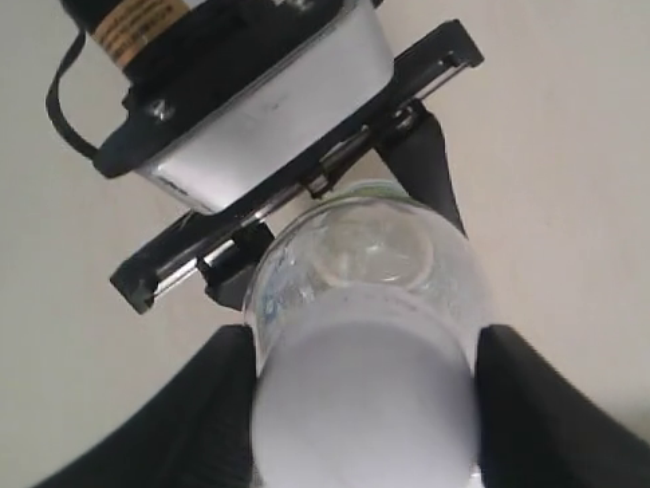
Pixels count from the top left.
which is deeper the spot at x=539, y=26 or the spot at x=401, y=73
Return JSON.
Answer: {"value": "spot at x=539, y=26"}
the depth at the spot at x=3, y=243, in centimeters? Return JSON.
Answer: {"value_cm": 39.7}
I'm trying to tell which is farther from the camera, the spot at x=69, y=39 or the spot at x=468, y=50. Return JSON.
Answer: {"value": "spot at x=69, y=39"}
i need the depth for the spot at x=119, y=204
Use centimeters. Return JSON.
Answer: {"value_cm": 38.9}
The spot at x=483, y=201: more than 50 cm from the lens or not? Return JSON.
Answer: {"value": false}
what's the real distance the spot at x=483, y=201 to the spot at x=3, y=243
Use centimeters. Return JSON.
Answer: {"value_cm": 27.5}
How much is the distance from the spot at x=468, y=50 to the spot at x=401, y=73, in centimeters? Return JSON.
Answer: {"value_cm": 2.7}
